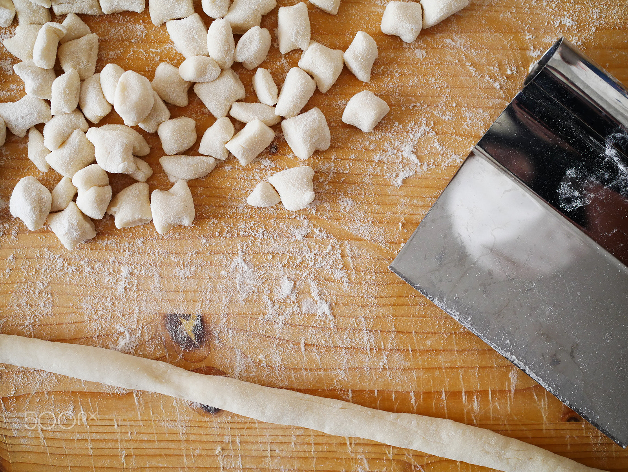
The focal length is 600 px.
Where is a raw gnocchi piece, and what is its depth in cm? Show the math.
Pixel: (187, 166)
Endpoints: (162, 167), (215, 166)
Apparent size = √((215 − 162)² + (167 − 166)²) = 53 px
Actual size ≈ 2.2 cm
Depth = focal length × actual size / apparent size = 600 × 2.2 / 53 = 24.9 cm
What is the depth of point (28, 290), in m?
0.25
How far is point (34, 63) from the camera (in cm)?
24.2
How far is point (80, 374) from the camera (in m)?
0.24
